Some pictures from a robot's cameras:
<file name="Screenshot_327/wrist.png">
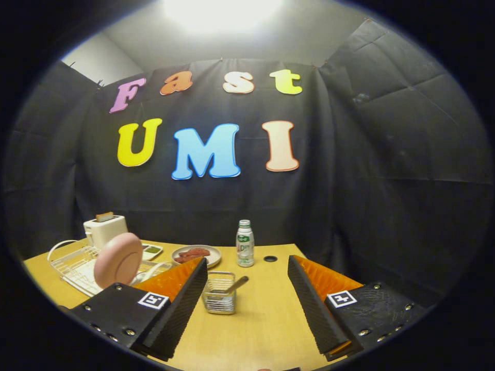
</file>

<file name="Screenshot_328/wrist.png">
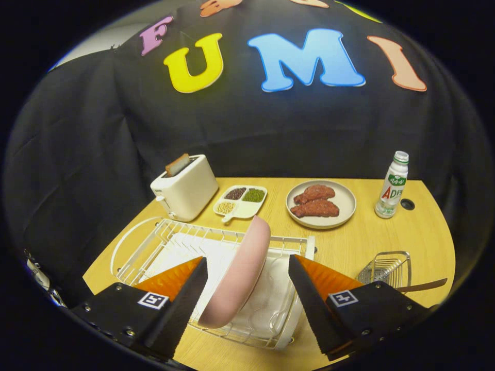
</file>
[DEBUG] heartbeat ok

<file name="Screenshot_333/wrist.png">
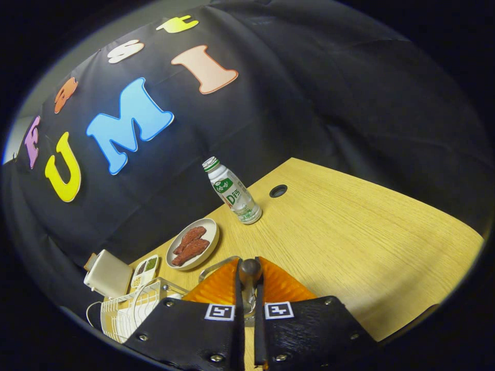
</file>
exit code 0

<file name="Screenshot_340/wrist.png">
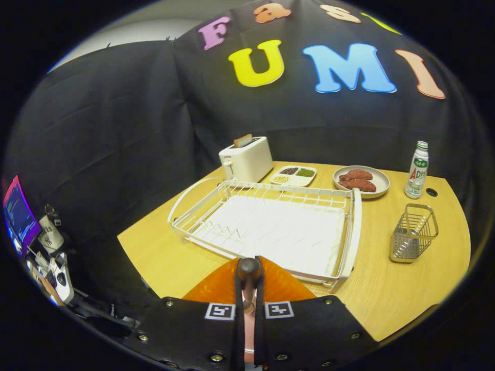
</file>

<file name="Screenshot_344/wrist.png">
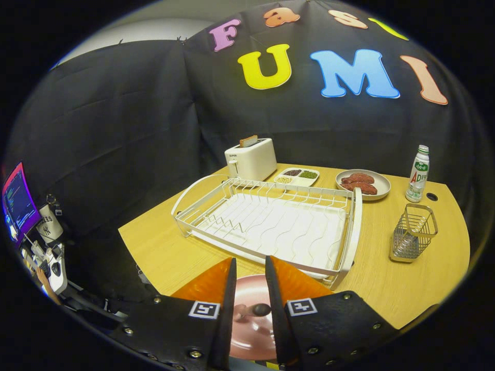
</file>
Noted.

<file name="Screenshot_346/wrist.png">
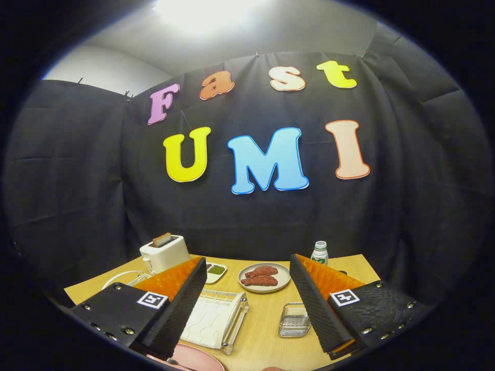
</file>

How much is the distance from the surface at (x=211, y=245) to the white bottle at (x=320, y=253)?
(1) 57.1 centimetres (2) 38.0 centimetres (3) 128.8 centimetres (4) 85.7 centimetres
(1)
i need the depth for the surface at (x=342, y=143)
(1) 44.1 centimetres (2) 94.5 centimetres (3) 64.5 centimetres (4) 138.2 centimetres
(3)
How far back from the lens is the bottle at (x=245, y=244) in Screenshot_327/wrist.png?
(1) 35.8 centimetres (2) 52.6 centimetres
(2)
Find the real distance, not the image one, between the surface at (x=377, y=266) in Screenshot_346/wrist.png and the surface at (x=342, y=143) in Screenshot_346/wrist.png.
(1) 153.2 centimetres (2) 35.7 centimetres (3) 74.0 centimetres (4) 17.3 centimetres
(3)
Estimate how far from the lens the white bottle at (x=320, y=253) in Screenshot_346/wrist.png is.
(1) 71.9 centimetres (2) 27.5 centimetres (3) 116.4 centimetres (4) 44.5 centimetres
(4)
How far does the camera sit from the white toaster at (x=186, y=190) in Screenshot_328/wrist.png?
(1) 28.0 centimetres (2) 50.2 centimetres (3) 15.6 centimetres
(2)
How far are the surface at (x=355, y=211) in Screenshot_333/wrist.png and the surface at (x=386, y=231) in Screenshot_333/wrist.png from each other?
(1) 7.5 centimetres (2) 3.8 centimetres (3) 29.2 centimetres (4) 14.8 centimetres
(1)
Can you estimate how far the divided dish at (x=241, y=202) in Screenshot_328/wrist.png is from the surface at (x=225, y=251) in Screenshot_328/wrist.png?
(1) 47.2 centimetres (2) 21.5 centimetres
(2)
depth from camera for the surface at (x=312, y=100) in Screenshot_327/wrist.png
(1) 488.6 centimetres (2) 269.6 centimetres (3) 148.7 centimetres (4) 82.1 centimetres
(4)
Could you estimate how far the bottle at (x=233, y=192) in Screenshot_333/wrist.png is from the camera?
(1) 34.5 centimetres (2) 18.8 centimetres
(1)
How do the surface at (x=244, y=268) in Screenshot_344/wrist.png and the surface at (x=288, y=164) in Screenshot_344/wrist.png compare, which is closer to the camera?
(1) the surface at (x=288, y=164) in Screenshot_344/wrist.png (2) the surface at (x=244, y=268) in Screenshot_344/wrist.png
(2)
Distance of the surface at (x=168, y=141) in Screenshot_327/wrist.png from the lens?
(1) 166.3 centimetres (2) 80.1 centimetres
(2)
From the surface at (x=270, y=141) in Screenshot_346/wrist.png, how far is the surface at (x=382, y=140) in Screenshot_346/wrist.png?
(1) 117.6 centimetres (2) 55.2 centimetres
(2)
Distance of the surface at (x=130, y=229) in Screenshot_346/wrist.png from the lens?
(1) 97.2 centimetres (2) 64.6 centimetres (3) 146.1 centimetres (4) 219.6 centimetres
(1)
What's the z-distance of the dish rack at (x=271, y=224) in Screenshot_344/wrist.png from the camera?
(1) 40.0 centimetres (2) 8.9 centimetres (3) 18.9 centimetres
(1)
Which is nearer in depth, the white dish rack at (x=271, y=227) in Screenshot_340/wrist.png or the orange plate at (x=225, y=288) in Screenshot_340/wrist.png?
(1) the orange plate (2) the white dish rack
(1)
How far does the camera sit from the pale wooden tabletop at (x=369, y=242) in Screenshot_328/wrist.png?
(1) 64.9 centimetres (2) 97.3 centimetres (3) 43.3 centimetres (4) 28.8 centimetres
(4)
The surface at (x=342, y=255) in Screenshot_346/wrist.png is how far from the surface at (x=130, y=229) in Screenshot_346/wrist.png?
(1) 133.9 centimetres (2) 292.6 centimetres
(1)
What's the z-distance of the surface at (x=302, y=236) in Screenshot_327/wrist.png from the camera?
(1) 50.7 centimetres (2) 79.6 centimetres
(2)
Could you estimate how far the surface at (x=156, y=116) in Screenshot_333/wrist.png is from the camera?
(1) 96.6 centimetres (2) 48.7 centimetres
(2)
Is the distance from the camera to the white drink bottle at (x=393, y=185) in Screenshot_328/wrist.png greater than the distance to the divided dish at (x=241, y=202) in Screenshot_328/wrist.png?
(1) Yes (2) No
(2)
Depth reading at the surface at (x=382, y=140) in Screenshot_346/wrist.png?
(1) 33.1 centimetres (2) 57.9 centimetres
(2)
